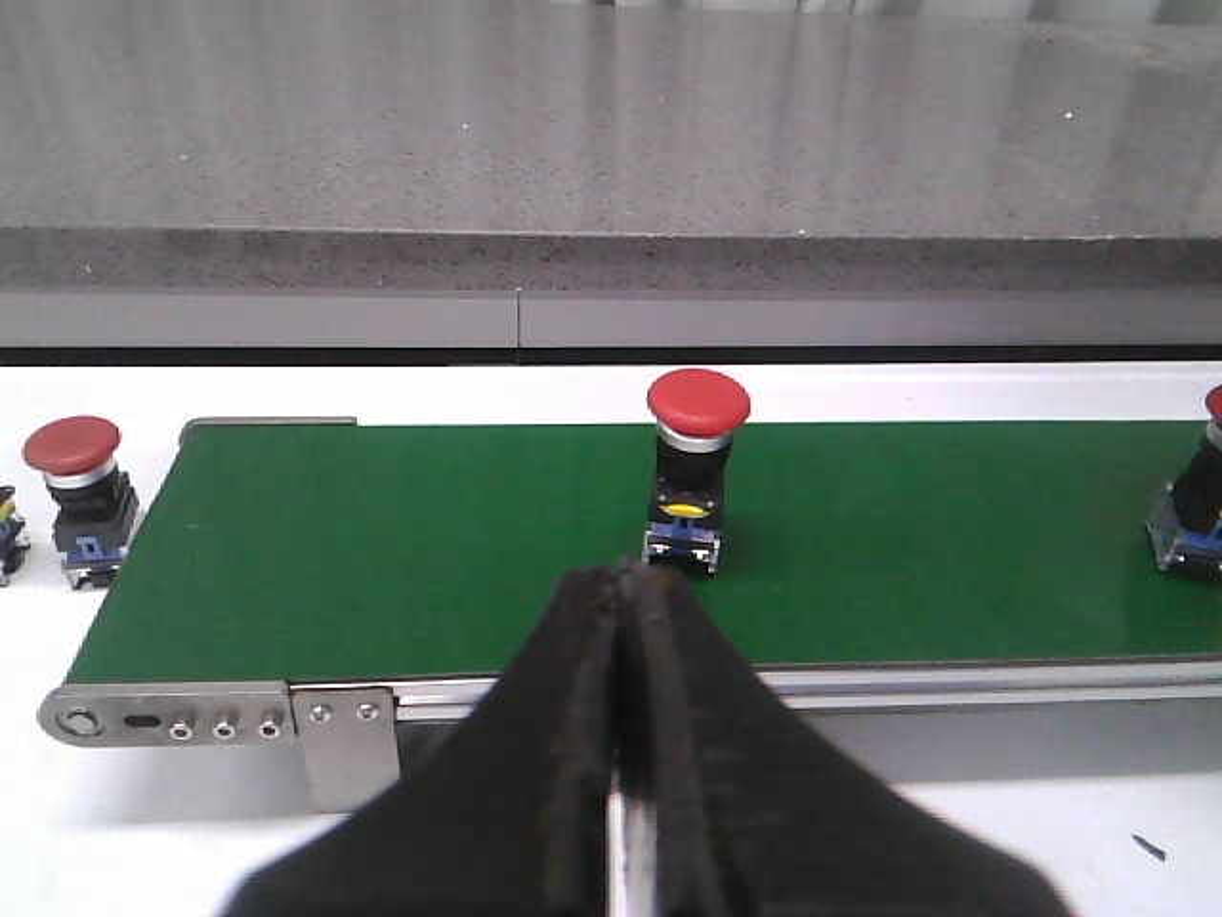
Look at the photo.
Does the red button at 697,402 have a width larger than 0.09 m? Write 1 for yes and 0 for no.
0
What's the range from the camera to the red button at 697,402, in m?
0.339 m.
